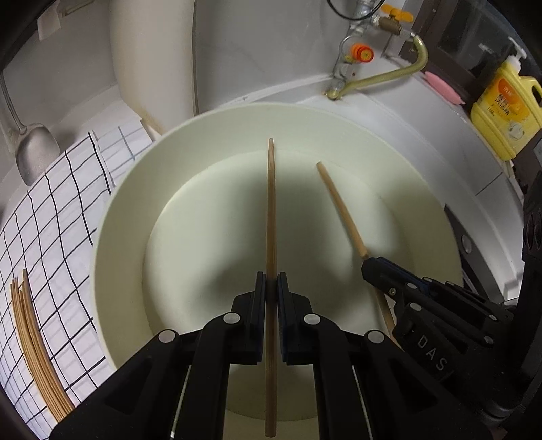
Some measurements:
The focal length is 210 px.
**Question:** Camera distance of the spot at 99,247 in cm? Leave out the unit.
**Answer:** 9.3

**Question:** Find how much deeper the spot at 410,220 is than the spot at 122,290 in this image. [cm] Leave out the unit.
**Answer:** 8.2

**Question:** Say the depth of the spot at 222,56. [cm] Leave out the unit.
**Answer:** 16.3

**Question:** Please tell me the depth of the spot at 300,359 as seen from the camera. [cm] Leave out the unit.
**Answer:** 6.5

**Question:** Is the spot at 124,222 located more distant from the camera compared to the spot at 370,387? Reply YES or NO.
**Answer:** YES.

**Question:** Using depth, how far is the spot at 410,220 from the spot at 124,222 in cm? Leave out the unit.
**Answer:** 26.7

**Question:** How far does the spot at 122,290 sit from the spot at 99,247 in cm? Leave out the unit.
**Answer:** 3.5

